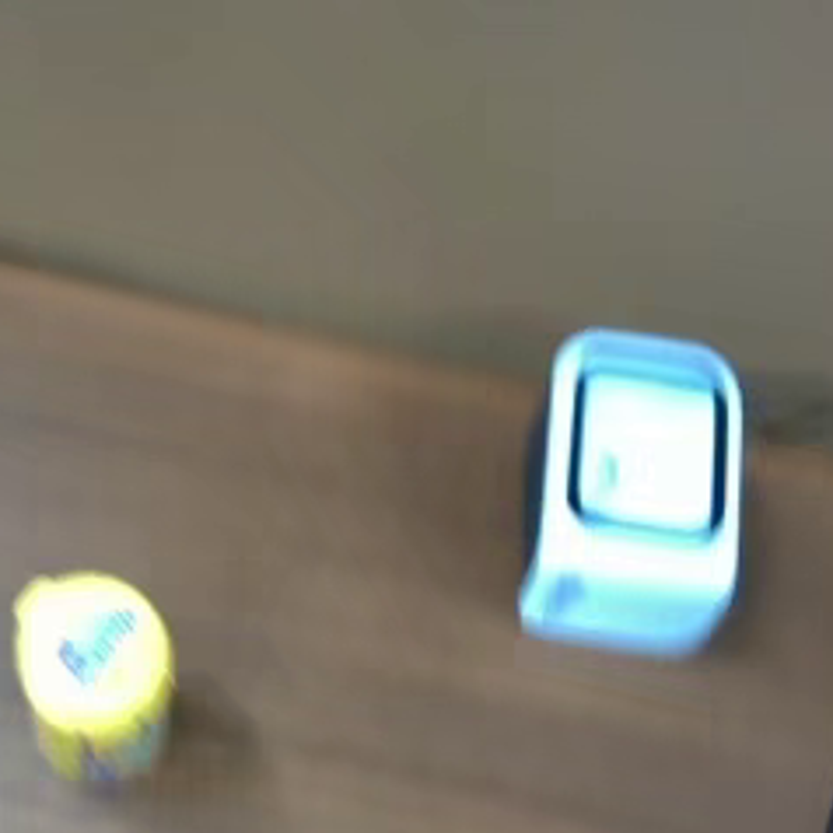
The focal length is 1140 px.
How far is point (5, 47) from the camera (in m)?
0.545
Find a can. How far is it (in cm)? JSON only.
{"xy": [96, 659], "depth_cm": 41.4}
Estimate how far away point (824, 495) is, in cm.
60.3
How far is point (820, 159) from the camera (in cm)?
49.3
